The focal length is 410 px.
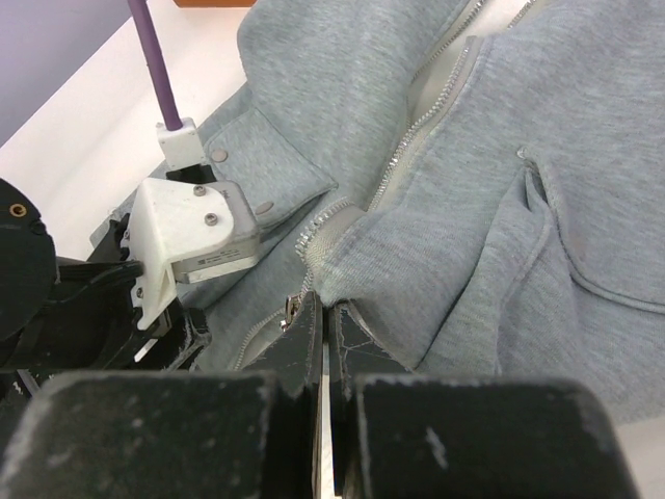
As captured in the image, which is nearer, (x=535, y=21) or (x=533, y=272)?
(x=533, y=272)

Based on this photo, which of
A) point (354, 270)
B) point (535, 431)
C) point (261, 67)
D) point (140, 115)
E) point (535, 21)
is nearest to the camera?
point (535, 431)

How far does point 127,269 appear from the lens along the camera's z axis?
0.19m

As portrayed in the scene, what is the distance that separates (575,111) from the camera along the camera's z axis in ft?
0.72

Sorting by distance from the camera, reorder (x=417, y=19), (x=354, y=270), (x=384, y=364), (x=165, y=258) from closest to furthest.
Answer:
(x=384, y=364) → (x=354, y=270) → (x=165, y=258) → (x=417, y=19)

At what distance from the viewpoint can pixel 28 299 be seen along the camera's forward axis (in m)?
0.12

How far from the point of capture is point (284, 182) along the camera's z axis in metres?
0.32

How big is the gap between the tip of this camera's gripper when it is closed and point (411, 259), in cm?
3.4

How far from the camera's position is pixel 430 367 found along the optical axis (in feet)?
0.52

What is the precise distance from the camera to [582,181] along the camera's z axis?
20.7 cm

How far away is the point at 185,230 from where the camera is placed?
17.8cm

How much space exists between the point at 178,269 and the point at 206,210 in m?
0.03

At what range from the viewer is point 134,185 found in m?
0.43

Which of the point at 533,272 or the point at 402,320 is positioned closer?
the point at 402,320

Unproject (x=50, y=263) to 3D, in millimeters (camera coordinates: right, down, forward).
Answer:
(-90, 4, 129)

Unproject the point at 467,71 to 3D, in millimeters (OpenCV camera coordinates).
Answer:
(70, -94, 210)

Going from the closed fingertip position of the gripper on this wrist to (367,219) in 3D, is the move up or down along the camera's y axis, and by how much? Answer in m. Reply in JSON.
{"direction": "up", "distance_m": 0.028}

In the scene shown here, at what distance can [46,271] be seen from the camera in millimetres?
128

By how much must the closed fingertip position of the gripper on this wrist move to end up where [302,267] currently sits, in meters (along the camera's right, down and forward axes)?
(-0.019, -0.005, 0.133)

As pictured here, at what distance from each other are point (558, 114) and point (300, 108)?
7.46 inches

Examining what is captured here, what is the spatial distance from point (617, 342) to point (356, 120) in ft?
0.70

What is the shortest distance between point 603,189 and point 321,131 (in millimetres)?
195

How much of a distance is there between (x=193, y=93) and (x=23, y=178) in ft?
0.84

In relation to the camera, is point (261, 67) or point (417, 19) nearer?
point (417, 19)

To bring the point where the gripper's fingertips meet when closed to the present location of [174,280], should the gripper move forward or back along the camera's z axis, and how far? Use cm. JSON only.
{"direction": "forward", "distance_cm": 3.1}

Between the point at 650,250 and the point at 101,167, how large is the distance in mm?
514

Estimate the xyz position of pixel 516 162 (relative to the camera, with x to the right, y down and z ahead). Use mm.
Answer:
(97, -46, 211)
